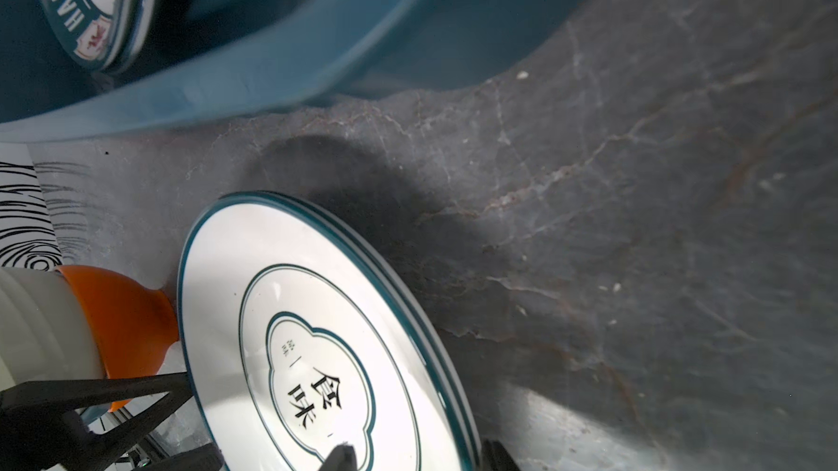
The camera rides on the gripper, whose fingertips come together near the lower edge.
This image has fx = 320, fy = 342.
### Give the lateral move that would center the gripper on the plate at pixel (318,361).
1.8 inches to the left

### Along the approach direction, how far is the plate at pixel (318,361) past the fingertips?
2.4 inches

